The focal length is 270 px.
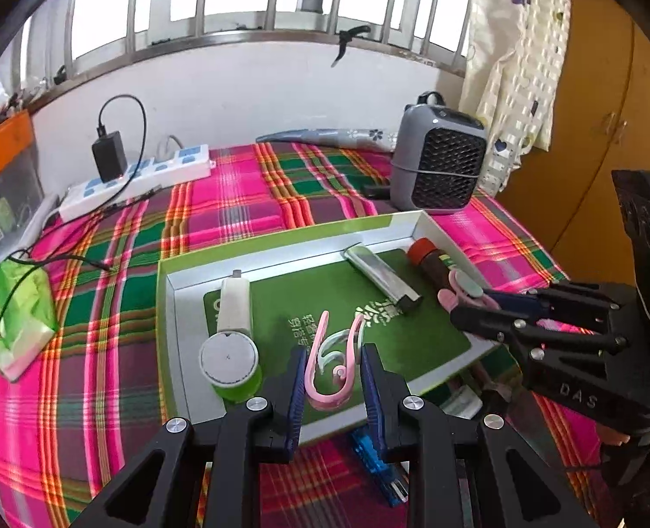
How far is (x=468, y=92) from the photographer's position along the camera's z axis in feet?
1.655

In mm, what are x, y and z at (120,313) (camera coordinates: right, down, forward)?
(-170, 37, 173)

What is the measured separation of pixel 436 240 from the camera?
0.783ft

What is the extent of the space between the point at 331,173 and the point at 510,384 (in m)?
0.333

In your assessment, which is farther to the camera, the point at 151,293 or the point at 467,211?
the point at 467,211

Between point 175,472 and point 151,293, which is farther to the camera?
point 151,293

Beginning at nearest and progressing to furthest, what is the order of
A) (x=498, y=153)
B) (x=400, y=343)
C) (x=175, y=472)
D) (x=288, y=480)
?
(x=175, y=472), (x=288, y=480), (x=400, y=343), (x=498, y=153)

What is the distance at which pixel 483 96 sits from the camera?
0.463m

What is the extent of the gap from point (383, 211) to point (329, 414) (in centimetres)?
22.6

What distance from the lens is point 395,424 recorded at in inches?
2.65

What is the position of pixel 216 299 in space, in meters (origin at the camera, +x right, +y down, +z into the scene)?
(-0.083, 0.026, 0.193)

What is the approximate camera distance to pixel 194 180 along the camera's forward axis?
0.327m

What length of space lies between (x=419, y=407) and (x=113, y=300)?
24.2 cm

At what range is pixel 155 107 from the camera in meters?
0.376

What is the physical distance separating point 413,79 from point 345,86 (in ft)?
0.676

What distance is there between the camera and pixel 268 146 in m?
0.421

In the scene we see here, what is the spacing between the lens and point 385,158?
0.434m

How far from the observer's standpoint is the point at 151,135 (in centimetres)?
40.9

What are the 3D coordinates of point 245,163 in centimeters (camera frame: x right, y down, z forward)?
(-11.8, -15.1, 36.7)

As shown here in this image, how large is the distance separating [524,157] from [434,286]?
0.971m

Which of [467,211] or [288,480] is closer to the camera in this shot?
[288,480]

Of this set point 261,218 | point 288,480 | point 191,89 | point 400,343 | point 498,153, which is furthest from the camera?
point 498,153

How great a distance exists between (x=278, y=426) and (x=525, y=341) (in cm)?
11.7
